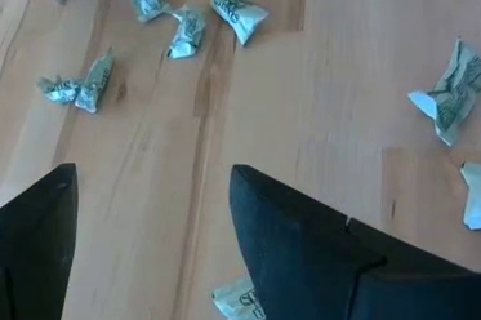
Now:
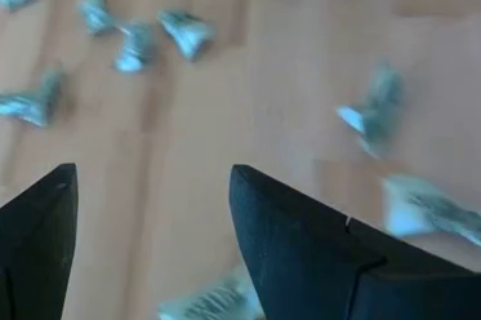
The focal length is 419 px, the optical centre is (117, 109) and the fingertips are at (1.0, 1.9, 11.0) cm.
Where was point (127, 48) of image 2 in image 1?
[179, 34]
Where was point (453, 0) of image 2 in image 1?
out of view
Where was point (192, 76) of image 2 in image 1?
[248, 62]
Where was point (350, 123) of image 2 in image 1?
[422, 108]
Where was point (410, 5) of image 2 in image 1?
out of view
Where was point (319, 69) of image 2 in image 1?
[385, 52]
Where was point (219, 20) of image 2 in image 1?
[275, 3]
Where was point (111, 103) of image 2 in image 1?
[163, 89]
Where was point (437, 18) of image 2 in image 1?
out of view
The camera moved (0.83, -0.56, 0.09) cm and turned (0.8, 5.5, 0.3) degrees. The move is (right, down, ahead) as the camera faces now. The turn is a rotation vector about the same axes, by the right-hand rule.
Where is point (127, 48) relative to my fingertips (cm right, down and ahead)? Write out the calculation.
Match in image 1: (179, 34)
Lens distortion: small
Corrected for the turn = (179, 34) rotated by (-0.8, -5.5, -0.3) degrees = (138, 40)
Parallax in x = 138 - 127 = 11 px
Pixels from centre = 138 - 117 = 21 px
Depth = (focal length * move right - pixels from centre * move ahead) / parallax = (419 * 0.83 - 21 * 0.09) / 11 = (347.77 - 1.89) / 11 = 345.88 / 11 = 31.4 cm
Right of the camera = (x - centre x) * depth / focal length = (127 - 117) * 31.4 / 419 = 0.7 cm
Down from the camera = (y - centre y) * depth / focal length = (48 - 109) * 31.4 / 419 = -4.6 cm
From the fingertips = (right, down, depth) - fingertips = (0.7, -4.6, 31.4) - (1.0, 1.9, 11.0) = (-0.3, -6.5, 20.4) cm
If I closed now, would that point be between the fingertips? no
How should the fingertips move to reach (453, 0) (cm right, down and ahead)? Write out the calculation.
Match in image 1: out of view, so can't triangulate
Depth by eye: about 24.2 cm
Right of the camera: about 19.7 cm
Down from the camera: about -6.4 cm
From the fingertips = (right, down, depth) - fingertips = (19.7, -6.4, 24.2) - (1.0, 1.9, 11.0) = (18.7, -8.3, 13.2) cm
If I closed now, would that point be between the fingertips? no
